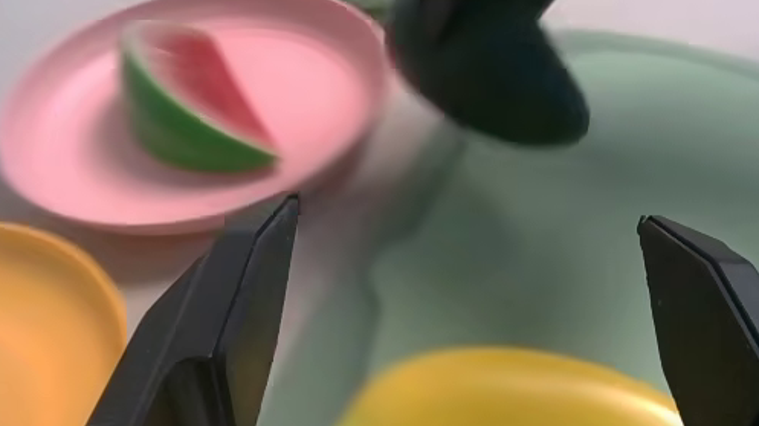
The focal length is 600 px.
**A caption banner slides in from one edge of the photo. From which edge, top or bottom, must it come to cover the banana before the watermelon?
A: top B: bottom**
B

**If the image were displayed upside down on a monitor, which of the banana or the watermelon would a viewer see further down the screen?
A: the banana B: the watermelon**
B

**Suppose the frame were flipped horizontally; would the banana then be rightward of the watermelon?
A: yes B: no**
B

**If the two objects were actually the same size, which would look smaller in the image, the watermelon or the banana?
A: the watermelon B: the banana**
A

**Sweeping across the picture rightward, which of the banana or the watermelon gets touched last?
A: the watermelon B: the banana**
B

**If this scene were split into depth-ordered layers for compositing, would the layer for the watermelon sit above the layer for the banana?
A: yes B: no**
B

